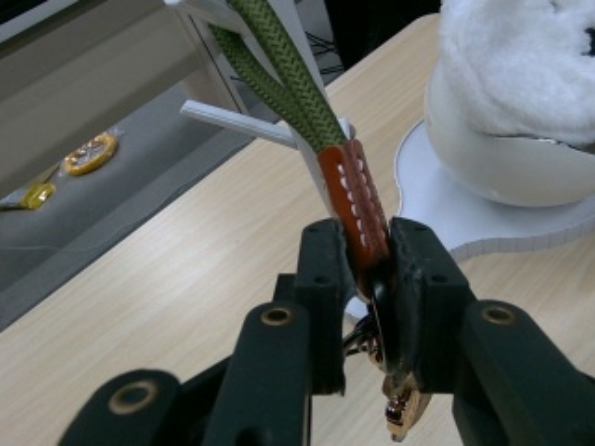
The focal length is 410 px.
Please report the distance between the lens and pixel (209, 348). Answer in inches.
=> 11.3 in.
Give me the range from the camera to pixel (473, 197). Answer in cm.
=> 27.2 cm.
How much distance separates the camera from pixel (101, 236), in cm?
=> 162.5 cm.
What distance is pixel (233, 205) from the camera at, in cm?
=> 37.7 cm.
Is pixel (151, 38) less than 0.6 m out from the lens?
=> No.
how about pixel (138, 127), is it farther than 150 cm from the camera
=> Yes.
